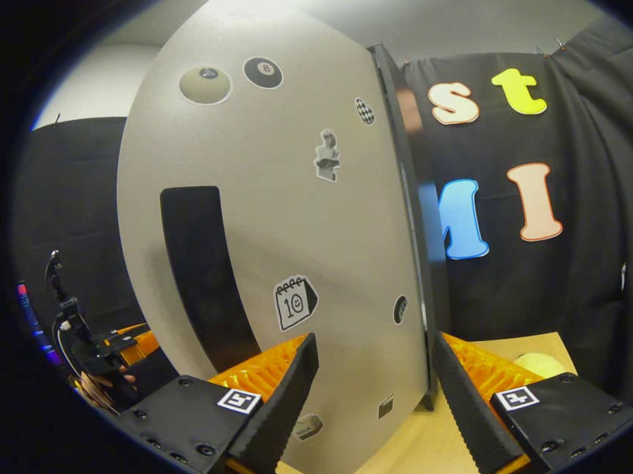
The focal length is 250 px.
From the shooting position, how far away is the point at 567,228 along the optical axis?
449mm

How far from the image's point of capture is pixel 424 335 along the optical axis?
0.341m

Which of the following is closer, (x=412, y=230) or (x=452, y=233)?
(x=412, y=230)

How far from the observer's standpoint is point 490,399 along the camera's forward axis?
54mm

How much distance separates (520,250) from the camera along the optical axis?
569 millimetres

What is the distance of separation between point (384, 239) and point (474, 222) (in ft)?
1.862

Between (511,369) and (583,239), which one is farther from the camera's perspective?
(583,239)

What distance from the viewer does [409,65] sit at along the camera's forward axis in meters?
0.710

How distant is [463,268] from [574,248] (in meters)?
0.405

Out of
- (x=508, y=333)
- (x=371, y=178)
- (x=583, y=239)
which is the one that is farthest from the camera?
(x=508, y=333)

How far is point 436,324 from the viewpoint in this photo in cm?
33.0

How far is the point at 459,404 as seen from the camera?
0.231ft

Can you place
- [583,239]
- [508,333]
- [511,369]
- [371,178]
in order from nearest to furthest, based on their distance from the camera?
[511,369] < [371,178] < [583,239] < [508,333]

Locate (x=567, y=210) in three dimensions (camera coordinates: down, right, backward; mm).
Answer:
(-99, 754, -443)

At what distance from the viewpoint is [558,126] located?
0.415 m

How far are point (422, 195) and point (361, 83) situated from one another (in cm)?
20.6

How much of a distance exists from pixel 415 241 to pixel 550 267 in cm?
62.3

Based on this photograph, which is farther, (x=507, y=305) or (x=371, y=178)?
(x=507, y=305)

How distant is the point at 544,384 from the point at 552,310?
84.8cm

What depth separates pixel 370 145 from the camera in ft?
0.879

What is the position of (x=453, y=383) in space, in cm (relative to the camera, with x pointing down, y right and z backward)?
(8.3, 6.1, -8.4)

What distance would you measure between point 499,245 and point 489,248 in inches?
1.41

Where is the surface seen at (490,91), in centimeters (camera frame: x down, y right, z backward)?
(-60.5, 57.1, -55.2)
